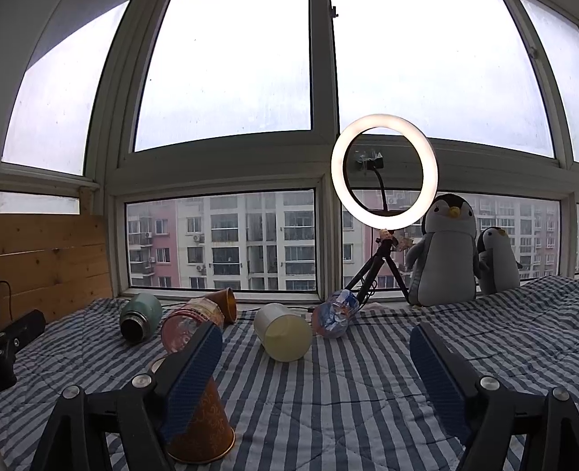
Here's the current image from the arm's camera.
Depth to point (130, 133), please. (in centimetres) Format: JSON
=> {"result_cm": 74.9}
How much distance separates the camera from point (420, 470) in centimetres? Format: JSON
=> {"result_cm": 13.8}
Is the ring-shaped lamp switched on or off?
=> The ring-shaped lamp is switched on.
depth of the spot seen at (336, 318)
(in centimetres) Format: JSON
=> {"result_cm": 44.8}
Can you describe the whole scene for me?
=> Several bottle- or cup-like objects lie or stand on a striped grey cloth in front of large windows. A glowing ring light on a tripod and two plush toys are near the glass, and apartment buildings are visible outside under a pale sky. Dark gripper fingers reach in from the bottom of the view.
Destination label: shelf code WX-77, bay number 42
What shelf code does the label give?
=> Shelf code WX-77
Range to point (402, 116) in centimetres? Format: JSON
=> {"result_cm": 70.1}
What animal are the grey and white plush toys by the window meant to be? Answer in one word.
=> Penguin
